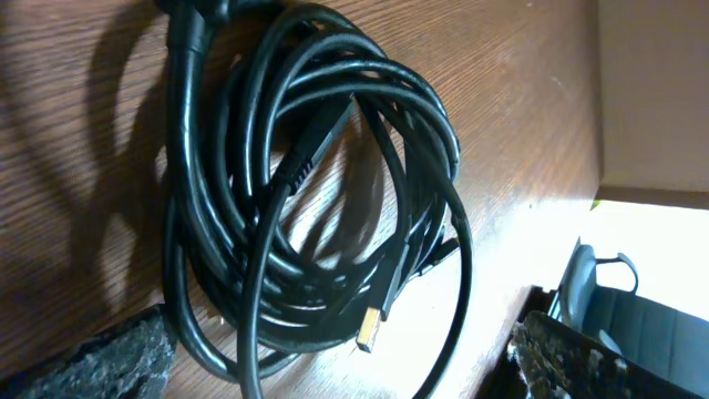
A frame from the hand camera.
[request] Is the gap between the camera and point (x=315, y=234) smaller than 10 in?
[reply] yes
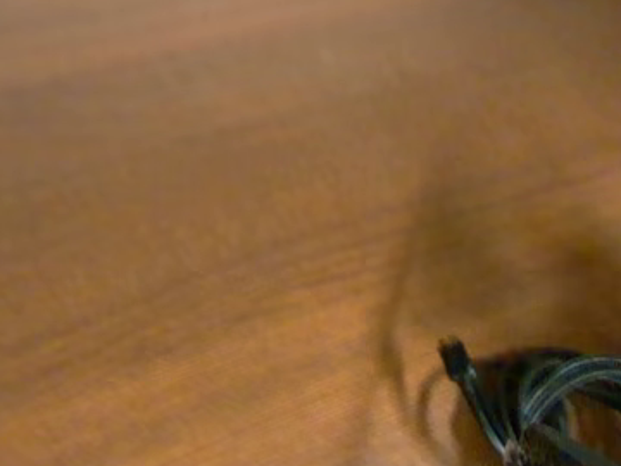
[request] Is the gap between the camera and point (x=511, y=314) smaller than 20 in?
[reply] yes
